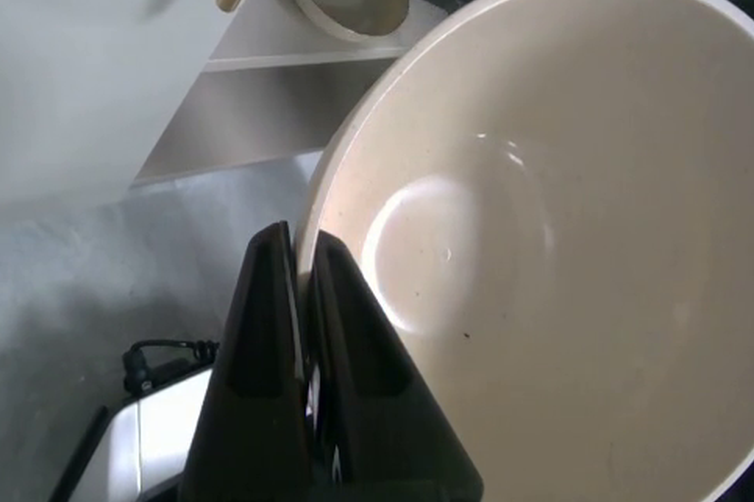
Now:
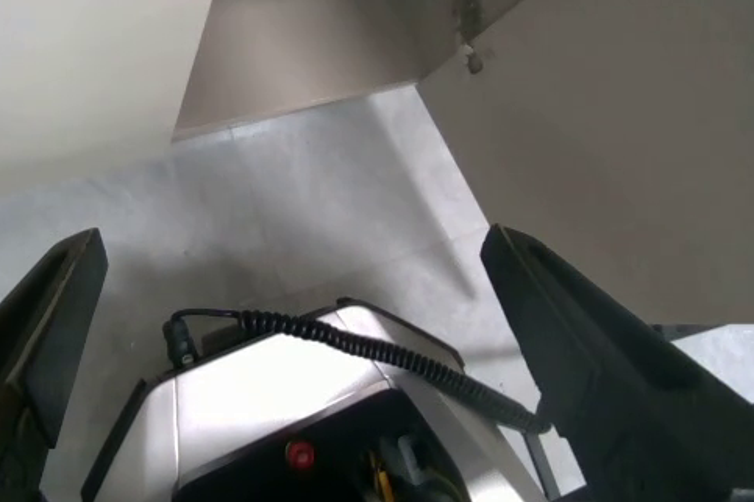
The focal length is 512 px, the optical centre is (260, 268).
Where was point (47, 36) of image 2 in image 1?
[64, 100]
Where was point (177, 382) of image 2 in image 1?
[139, 406]
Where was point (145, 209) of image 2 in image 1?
[93, 251]
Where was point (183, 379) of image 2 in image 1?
[144, 403]
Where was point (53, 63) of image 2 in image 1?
[59, 120]
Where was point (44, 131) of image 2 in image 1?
[25, 176]
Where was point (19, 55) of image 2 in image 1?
[35, 113]
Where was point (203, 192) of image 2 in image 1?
[148, 237]
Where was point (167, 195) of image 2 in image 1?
[114, 239]
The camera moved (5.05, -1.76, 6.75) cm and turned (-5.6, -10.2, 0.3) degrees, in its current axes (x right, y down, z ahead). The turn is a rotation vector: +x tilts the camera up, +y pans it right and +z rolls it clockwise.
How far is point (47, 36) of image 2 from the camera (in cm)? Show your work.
Same point in image 1: (64, 100)
Lens distortion: small
Corrected for the turn = (64, 100) rotated by (5.6, 10.2, -0.3) degrees = (157, 54)
Shift in x = 157 − 47 = 110 px
Pixels from centre = 157 − 260 = -103 px
Depth = (focal length × move right − pixels from centre × move ahead) / shift = (512 × 5.05 − (-103) × 6.75) / 110 = (2585.6 − (-695.25)) / 110 = 3280.85 / 110 = 29.8 cm
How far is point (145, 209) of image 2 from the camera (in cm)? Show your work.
Same point in image 1: (93, 251)
Lens distortion: small
Corrected for the turn = (93, 251) rotated by (5.6, 10.2, -0.3) degrees = (188, 203)
Shift in x = 188 − 145 = 43 px
Pixels from centre = 188 − 260 = -72 px
Depth = (focal length × move right − pixels from centre × move ahead) / shift = (512 × 5.05 − (-72) × 6.75) / 43 = (2585.6 − (-486)) / 43 = 3071.6 / 43 = 71.4 cm
